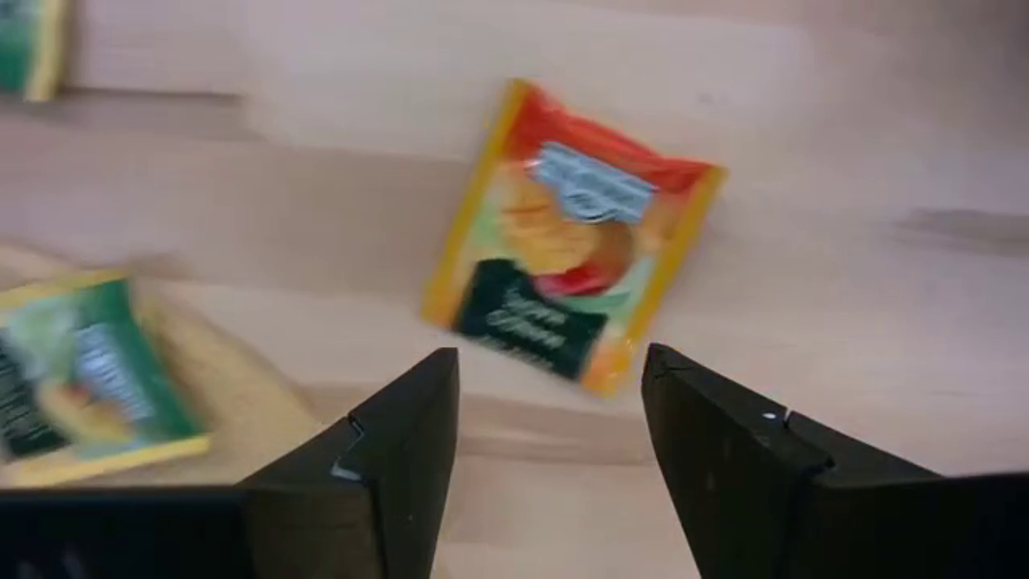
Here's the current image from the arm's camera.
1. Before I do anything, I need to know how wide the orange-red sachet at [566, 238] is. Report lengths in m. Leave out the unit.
0.066
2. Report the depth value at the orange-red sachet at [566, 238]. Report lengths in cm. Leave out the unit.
15.2
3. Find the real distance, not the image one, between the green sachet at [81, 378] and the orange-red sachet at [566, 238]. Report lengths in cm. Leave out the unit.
15.6
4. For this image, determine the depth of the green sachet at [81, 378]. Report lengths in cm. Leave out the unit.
16.1
